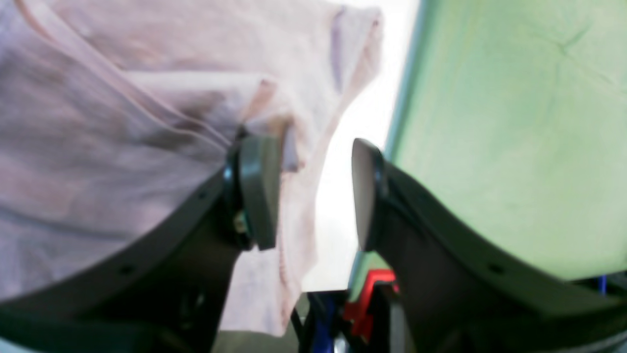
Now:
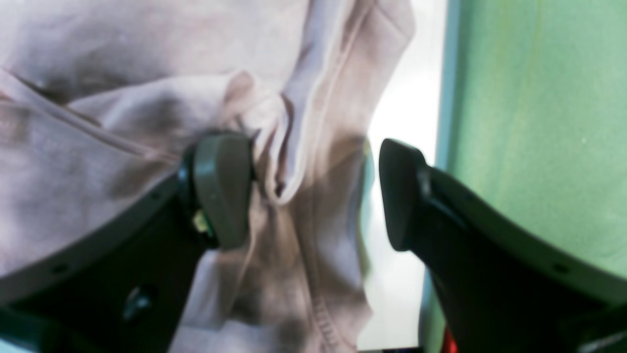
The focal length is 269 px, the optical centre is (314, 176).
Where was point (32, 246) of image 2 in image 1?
[84, 187]
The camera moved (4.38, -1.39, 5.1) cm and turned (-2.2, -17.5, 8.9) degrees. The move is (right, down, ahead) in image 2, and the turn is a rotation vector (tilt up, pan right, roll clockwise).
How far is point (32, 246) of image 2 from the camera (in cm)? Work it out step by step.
In image 1: (84, 187)
Lens distortion: small
With the camera's turn undone = (84, 187) rotated by (2.2, 17.5, -8.9) degrees = (203, 199)
Shift in x = 203 - 32 = 171 px
Pixels from centre = 203 - 314 = -111 px
Depth = (focal length * move right - pixels from centre * move ahead) / shift = (269 * 4.38 - (-111) * 5.1) / 171 = (1178.22 - (-566.1)) / 171 = 1744.32 / 171 = 10.2 cm
